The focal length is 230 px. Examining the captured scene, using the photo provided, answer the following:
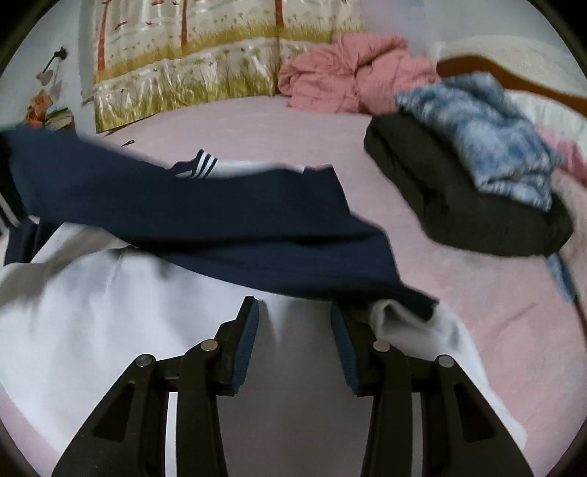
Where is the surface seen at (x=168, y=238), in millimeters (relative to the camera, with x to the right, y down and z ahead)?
(-98, -5, 159)

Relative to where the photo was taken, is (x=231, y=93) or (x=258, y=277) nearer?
(x=258, y=277)

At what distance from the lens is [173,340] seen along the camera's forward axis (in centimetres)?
11.1

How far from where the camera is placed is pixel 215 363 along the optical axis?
69 millimetres

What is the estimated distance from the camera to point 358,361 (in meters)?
0.07

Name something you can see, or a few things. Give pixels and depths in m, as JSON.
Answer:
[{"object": "striped collar", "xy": [206, 165], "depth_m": 0.317}]

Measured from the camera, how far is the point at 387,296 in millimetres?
114

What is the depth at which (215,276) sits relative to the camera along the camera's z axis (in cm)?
14.5

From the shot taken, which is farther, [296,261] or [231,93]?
[231,93]

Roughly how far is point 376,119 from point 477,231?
244 mm

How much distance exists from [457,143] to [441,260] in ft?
0.39

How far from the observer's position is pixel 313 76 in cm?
70.0

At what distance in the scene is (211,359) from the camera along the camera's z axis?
2.72 inches

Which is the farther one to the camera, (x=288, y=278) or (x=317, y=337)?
(x=288, y=278)

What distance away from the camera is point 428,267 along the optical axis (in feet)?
0.57

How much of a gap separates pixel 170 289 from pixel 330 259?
0.11 m

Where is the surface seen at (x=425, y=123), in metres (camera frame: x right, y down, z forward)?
(0.169, -0.155, 0.219)

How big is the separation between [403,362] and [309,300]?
2.95 inches
